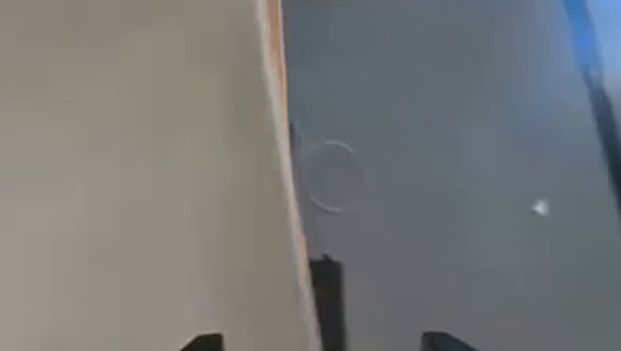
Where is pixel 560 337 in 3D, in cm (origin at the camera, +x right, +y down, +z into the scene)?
(52.3, 34.0, 144.2)

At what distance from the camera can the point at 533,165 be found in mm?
1647

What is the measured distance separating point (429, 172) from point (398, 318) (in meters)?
0.356

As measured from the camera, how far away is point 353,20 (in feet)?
5.254

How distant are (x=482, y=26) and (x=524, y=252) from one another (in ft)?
2.000

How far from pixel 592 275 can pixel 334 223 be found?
2.155 ft

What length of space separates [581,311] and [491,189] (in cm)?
33.0

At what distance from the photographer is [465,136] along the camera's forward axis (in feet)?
5.210

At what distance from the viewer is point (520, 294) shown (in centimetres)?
144.5

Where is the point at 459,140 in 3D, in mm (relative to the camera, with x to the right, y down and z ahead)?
(330, -74, 1571)

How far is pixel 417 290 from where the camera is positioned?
1.326m

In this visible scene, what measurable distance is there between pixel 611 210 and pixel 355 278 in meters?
0.781

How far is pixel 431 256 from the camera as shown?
1.383 meters

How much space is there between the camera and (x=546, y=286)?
1.491 meters

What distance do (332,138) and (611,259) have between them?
740mm

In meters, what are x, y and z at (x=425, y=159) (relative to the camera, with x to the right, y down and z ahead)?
(0.245, -0.030, 1.503)

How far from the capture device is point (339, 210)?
1.334 meters

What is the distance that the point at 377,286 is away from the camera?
4.228 ft
